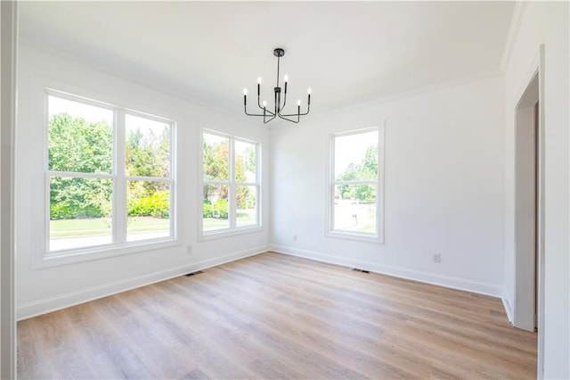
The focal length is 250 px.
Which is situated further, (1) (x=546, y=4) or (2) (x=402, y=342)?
(2) (x=402, y=342)

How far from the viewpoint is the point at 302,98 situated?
389cm

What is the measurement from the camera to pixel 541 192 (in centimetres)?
147

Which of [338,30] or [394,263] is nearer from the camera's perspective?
[338,30]

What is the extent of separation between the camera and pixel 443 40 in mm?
2422

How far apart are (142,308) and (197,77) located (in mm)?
2792

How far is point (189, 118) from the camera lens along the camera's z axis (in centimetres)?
392

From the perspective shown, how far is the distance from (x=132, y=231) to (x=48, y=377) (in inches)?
72.4

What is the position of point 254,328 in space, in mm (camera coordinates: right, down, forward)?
(-282, 1271, 2309)

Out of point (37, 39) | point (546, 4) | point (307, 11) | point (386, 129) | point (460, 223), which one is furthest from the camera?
point (386, 129)

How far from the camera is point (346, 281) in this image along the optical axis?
3.52 metres

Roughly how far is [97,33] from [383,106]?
3.62 metres

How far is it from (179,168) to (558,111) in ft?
12.7

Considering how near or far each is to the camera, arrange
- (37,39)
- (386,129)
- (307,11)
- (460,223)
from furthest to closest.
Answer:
1. (386,129)
2. (460,223)
3. (37,39)
4. (307,11)

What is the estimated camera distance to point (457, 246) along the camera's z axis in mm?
3264

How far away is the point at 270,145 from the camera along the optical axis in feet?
17.6

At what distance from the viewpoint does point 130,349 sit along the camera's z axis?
2006 mm

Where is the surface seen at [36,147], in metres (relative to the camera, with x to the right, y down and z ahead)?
(-2.52, -0.43, 2.56)

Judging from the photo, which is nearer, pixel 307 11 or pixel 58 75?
pixel 307 11

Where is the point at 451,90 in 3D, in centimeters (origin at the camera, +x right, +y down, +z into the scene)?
(219, -130, 329)

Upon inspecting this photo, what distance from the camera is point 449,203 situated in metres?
3.31

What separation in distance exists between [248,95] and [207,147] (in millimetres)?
1160

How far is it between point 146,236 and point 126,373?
2.02m
